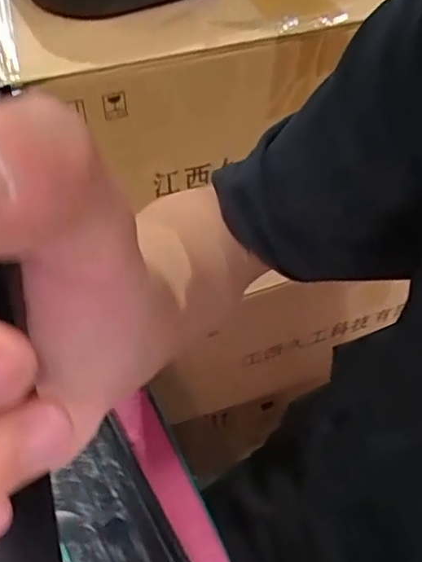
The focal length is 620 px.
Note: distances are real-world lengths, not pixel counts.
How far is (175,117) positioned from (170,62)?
59mm

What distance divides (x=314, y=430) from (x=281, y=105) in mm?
294

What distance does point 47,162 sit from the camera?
0.289 feet

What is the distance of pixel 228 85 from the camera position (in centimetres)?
55.1

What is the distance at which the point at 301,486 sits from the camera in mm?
446

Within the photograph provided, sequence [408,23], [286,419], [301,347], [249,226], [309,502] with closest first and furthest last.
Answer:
[408,23] < [249,226] < [309,502] < [286,419] < [301,347]

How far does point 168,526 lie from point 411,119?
0.701 feet

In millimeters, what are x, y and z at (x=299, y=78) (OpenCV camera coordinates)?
(78, -180, 562)

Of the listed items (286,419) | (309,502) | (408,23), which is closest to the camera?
(408,23)

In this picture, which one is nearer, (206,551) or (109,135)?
(206,551)

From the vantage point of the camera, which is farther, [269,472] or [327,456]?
[269,472]

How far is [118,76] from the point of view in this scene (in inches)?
19.81

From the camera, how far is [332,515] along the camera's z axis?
411 mm

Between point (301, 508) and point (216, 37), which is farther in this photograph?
point (216, 37)

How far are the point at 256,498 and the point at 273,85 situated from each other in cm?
35.2

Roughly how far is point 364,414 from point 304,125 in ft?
0.601

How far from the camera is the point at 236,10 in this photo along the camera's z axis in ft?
1.841

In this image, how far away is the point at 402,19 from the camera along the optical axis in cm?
27.7

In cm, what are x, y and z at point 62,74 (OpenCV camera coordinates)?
(-11.9, -16.4, 48.9)

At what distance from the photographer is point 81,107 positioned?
520 millimetres

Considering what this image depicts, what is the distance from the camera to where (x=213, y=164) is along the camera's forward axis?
61.6 centimetres

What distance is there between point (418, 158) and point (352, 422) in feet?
0.609

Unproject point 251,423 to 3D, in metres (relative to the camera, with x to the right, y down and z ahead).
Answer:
(0.064, 0.230, 1.006)
